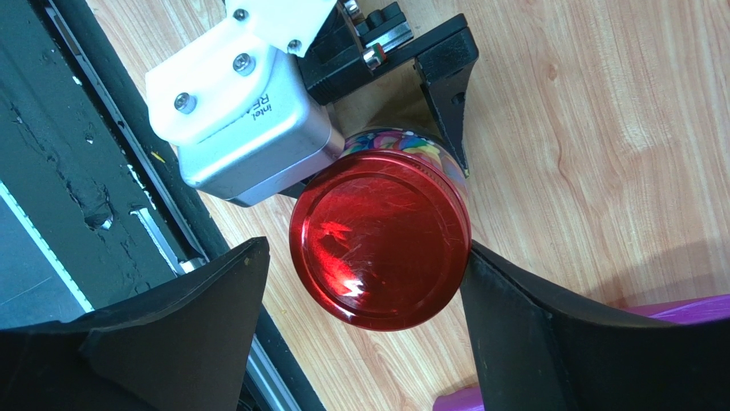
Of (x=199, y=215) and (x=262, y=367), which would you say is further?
(x=262, y=367)

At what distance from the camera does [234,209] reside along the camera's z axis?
283 mm

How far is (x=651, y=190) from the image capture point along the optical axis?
23.3cm

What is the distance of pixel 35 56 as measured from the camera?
0.27 m

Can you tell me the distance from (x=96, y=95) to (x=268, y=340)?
0.25 m

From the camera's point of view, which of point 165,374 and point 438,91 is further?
point 438,91

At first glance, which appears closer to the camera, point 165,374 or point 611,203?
point 165,374

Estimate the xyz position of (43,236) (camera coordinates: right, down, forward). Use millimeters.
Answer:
(-276, 28, 317)

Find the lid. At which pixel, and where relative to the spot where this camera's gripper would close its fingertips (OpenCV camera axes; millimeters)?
(380, 240), offset (8, -4, -20)

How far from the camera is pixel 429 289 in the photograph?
130 mm

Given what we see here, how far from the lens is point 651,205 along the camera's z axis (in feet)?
0.77

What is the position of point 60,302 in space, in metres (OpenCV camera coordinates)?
(-0.279, 0.092, 0.338)

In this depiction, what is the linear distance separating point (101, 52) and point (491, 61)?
0.28 meters

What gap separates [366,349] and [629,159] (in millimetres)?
235

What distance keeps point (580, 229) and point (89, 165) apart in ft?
1.22

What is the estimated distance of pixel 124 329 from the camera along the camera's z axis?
6.2 cm

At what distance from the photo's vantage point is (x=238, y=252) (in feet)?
0.42

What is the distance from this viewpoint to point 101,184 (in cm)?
29.5
